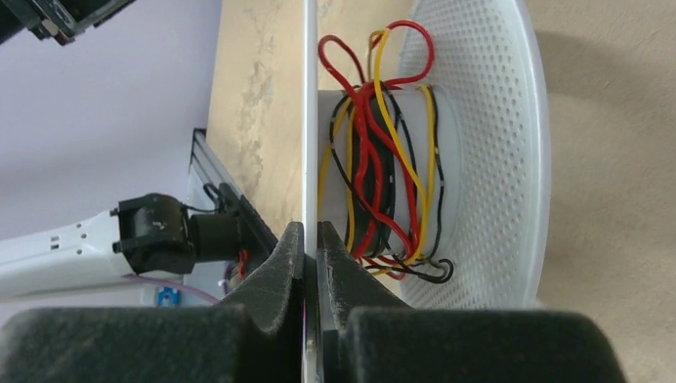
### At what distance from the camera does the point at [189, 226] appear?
Approximately 50.5 cm.

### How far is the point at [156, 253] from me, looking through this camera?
Approximately 45.6 cm.

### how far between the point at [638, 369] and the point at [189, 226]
Approximately 44.5 cm.

